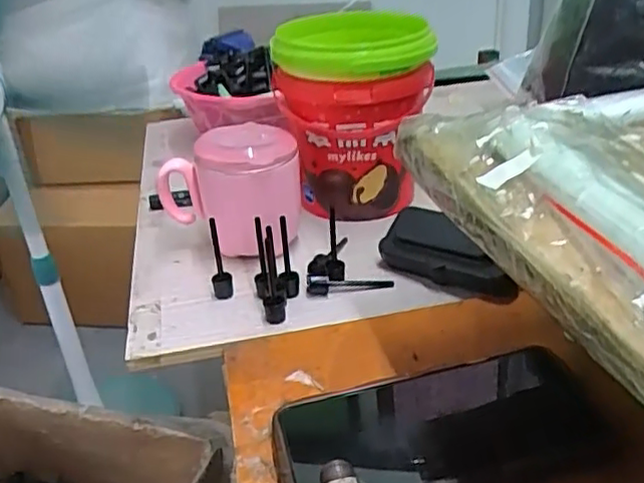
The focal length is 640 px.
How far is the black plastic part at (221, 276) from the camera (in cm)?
46.4
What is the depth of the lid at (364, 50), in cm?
53.0
